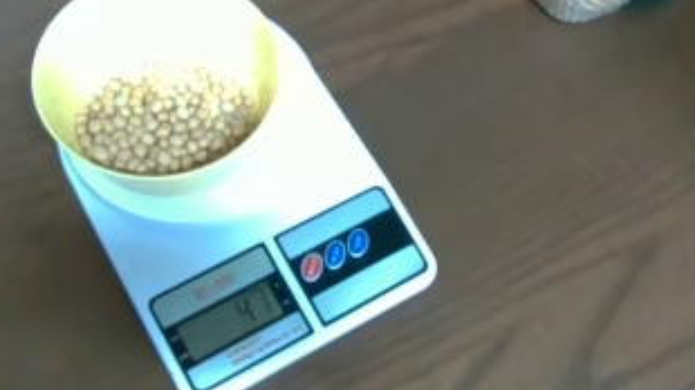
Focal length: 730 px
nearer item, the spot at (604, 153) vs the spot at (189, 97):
the spot at (189, 97)
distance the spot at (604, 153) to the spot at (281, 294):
8.8 inches
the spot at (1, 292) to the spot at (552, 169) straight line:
12.6 inches
